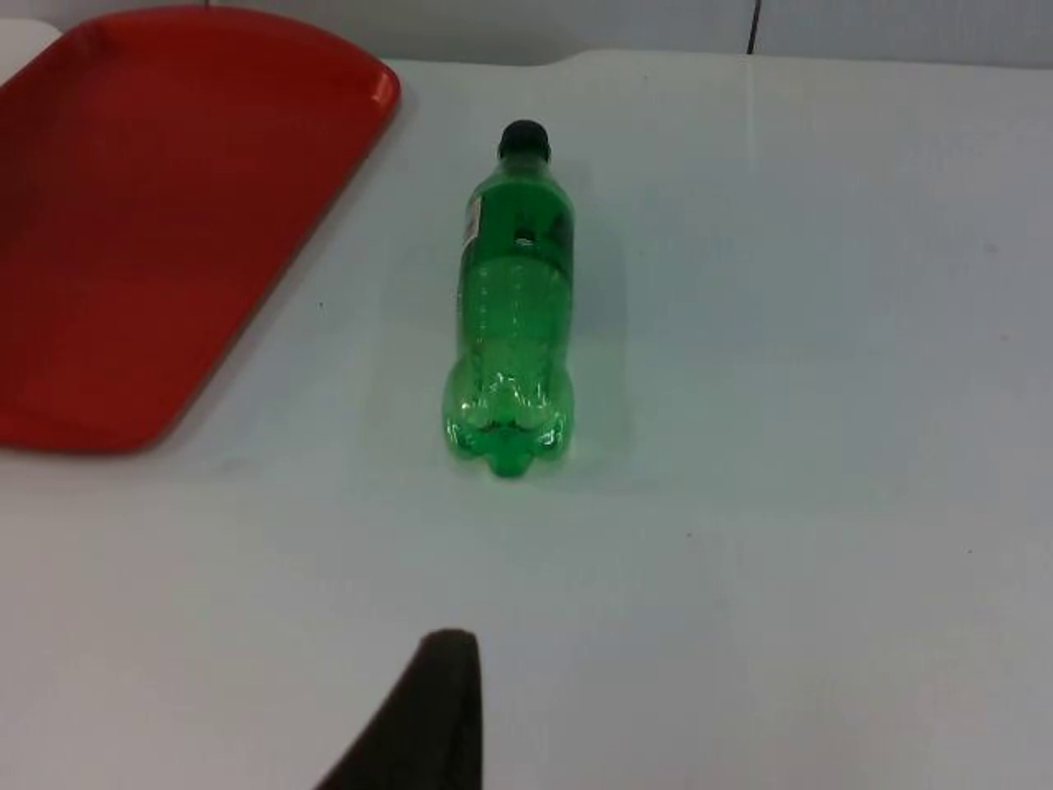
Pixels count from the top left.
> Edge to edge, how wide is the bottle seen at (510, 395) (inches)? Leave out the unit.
2.2
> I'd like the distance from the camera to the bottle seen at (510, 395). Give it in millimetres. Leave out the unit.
449
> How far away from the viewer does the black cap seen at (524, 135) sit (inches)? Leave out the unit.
23.4
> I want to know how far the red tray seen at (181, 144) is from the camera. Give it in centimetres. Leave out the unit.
65.5
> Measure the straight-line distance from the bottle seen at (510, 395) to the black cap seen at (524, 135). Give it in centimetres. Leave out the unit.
21.5
